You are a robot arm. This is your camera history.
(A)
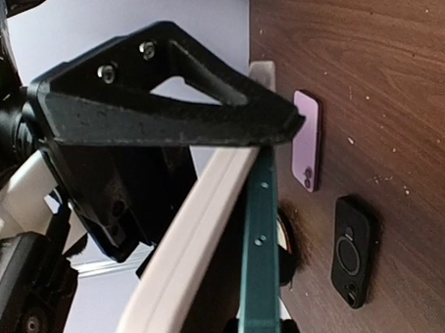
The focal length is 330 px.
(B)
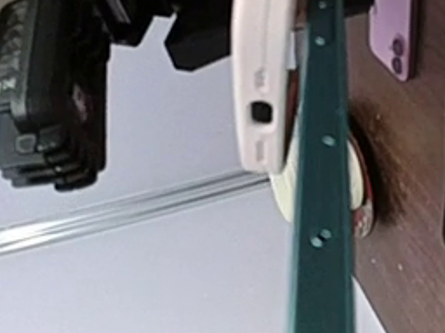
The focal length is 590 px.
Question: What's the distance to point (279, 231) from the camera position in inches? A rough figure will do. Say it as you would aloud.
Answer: Thirty-seven inches

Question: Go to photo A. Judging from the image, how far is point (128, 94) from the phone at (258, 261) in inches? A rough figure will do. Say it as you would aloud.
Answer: Three inches

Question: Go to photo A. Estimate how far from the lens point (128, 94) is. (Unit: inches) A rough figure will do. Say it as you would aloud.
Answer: Four inches

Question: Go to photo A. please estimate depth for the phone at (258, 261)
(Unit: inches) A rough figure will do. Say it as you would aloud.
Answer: Three inches

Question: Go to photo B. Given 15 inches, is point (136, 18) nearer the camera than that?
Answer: Yes

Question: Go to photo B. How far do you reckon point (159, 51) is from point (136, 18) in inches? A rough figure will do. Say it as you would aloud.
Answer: Twenty-four inches

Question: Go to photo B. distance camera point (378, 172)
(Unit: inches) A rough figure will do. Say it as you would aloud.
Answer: Twenty-four inches

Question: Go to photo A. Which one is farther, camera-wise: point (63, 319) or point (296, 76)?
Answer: Point (296, 76)

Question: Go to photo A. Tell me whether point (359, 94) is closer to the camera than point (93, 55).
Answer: No

